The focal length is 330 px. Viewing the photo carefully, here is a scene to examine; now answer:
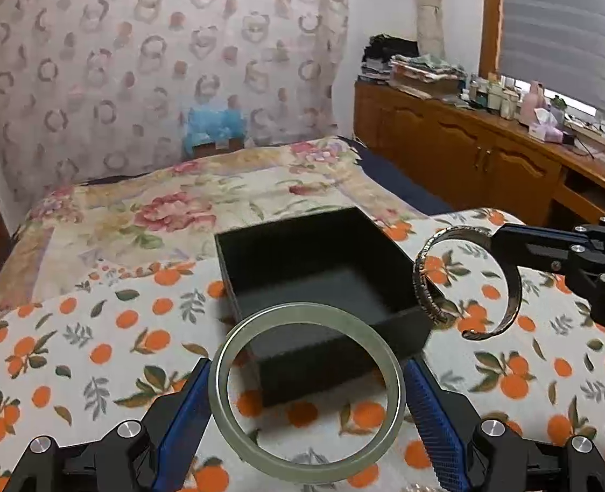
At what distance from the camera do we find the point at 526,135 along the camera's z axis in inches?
43.35

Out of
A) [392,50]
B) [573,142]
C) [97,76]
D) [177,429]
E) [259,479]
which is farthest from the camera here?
[392,50]

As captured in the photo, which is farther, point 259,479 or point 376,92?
point 376,92

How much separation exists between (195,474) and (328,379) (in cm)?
10.5

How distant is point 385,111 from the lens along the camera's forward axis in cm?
191.5

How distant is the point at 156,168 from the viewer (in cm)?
188.4

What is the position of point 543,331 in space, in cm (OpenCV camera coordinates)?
(22.4, 7.4, 24.0)

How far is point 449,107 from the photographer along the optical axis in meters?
1.439

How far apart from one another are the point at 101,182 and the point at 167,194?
375 mm

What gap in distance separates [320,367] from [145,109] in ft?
6.462

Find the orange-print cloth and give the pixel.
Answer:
(97, 353)

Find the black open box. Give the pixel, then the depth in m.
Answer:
(312, 283), 0.291 m

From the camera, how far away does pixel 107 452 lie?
2.26 inches

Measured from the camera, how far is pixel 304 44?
1.803 metres

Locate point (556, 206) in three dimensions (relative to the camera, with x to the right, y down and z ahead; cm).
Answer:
(103.3, -19.1, 105.7)

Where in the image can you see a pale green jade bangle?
(226,413)

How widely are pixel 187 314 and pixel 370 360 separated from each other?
6.07 inches

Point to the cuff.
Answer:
(426,283)

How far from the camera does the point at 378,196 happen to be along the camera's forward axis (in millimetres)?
1082

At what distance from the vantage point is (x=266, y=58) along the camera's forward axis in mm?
1800

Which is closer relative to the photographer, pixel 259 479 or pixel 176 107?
pixel 259 479
